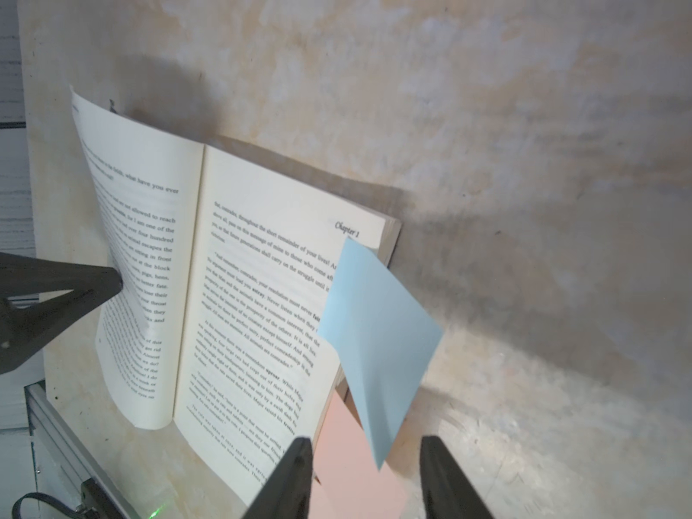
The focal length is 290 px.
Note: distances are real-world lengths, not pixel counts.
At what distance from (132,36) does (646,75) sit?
0.312m

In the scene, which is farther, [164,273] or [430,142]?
[164,273]

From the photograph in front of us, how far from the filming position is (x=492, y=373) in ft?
0.393

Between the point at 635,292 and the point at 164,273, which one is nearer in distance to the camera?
the point at 635,292

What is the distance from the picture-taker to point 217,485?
24.2 cm

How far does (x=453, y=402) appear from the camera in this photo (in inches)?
5.10

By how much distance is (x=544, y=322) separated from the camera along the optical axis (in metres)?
0.108

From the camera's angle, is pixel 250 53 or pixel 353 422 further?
pixel 250 53

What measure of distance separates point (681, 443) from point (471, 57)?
0.492ft

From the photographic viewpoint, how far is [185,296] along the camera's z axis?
22.1cm

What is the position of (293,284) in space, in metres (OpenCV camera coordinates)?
(-0.029, 0.014, 0.167)

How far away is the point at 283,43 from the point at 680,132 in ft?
0.564

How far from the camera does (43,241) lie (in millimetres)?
387

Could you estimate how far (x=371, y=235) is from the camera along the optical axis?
0.137 meters

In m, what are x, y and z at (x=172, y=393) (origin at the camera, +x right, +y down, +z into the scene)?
(-0.143, 0.105, 0.248)

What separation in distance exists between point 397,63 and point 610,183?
95mm

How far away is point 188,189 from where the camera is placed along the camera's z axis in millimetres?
194
